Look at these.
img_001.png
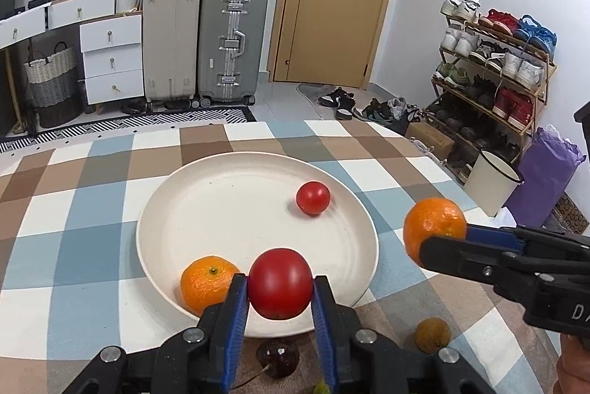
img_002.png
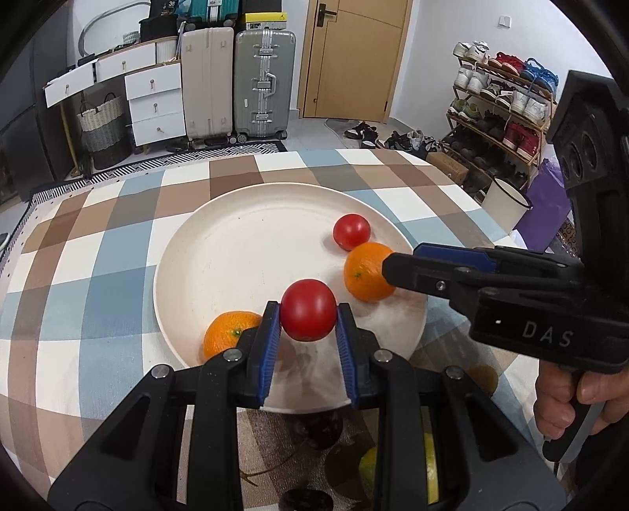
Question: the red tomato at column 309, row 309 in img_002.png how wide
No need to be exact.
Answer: 3 centimeters.

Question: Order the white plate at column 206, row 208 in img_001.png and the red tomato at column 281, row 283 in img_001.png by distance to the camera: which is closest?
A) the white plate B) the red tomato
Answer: B

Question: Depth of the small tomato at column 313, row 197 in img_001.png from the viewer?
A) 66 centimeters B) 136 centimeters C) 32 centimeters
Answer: C

